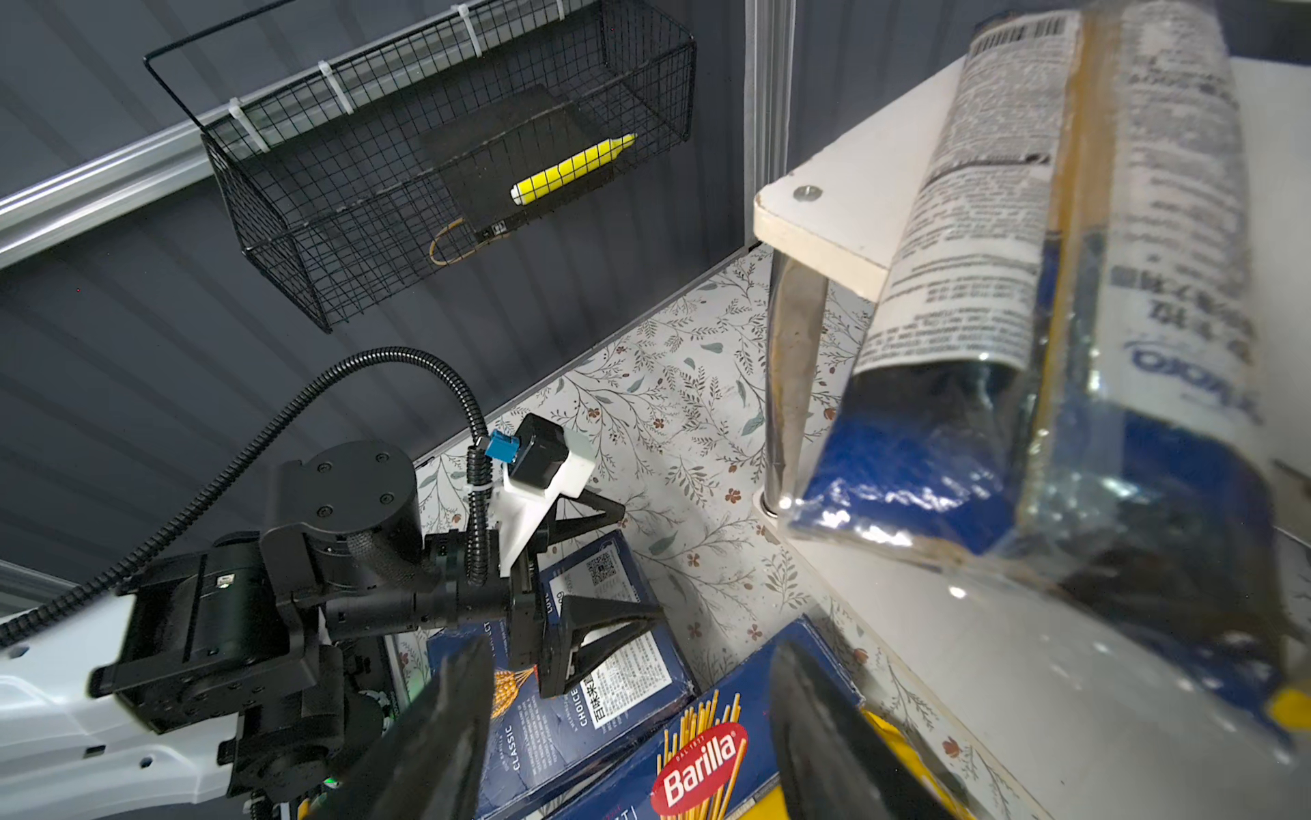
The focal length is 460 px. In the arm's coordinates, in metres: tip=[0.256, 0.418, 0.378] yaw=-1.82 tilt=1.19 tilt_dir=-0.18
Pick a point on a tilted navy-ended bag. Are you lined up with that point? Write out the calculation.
Tilted navy-ended bag: at (1030, 285)
Where the gripper would land, going straight down: (710, 780)
Offset right in the picture ≈ 0.108 m
Offset up in the picture ≈ 0.072 m
Picture right, in the arm's axes = (cos(yaw), sin(yaw)) = (cos(-1.82), sin(-1.82)) = (-0.247, -0.969)
Picture up, in the arm's axes = (-sin(yaw), cos(yaw)) = (0.969, -0.247)
Move = offset right * picture right + offset up * picture up = 0.108 * (-0.247, -0.969) + 0.072 * (0.969, -0.247) = (0.043, -0.122) m
New position = tip + move = (0.256, 0.418) + (0.043, -0.122) = (0.299, 0.296) m
Length of the move = sqrt(0.043^2 + (-0.122)^2) = 0.129 m
Lined up (within 0.02 m)? 0.129 >= 0.02, so no
